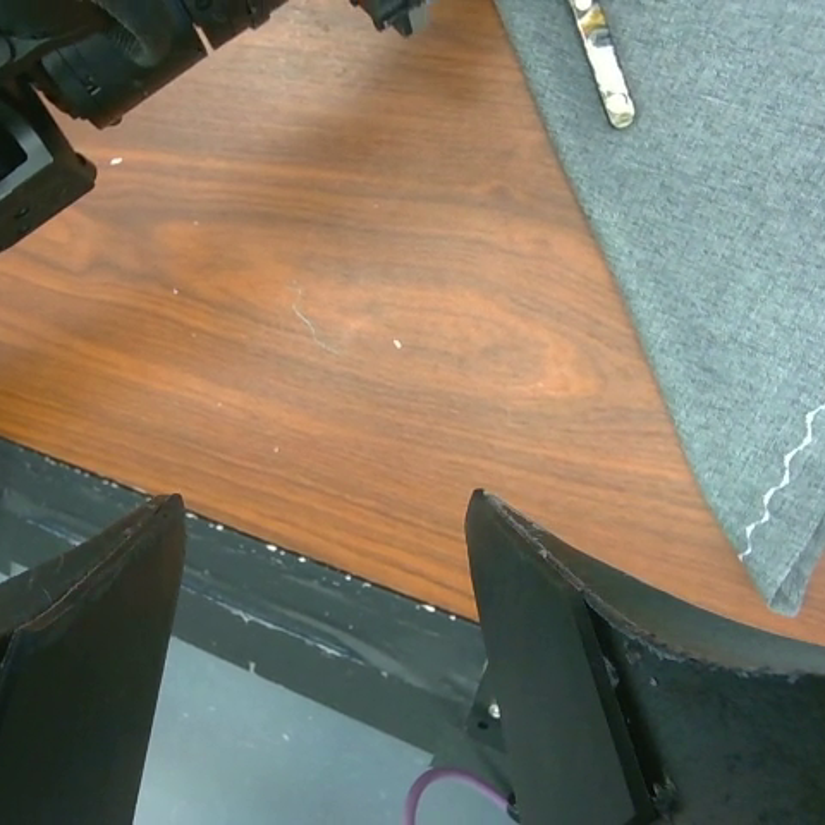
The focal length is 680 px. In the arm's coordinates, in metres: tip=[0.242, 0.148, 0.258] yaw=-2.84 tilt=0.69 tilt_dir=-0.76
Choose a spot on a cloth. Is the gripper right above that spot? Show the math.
Cloth: pixel (722, 205)
Spot straight below the gripper: (498, 337)
Error right in the image ≈ 0.100 m
Error up in the image ≈ 0.069 m
Image right, in the arm's axes = (cos(yaw), sin(yaw)) = (cos(-2.84), sin(-2.84)) = (-0.955, -0.297)
Image up, in the arm's axes = (-sin(yaw), cos(yaw)) = (0.297, -0.955)
Move = error right × image right + error up × image up = 0.100 × (-0.955, -0.297) + 0.069 × (0.297, -0.955) = (-0.075, -0.096) m
Goal = tip + move = (0.242, 0.148) + (-0.075, -0.096) = (0.167, 0.052) m
Length of the move = √((-0.075)² + (-0.096)²) = 0.122 m
Lined up (within 0.02 m)? 0.122 ≥ 0.02, so no
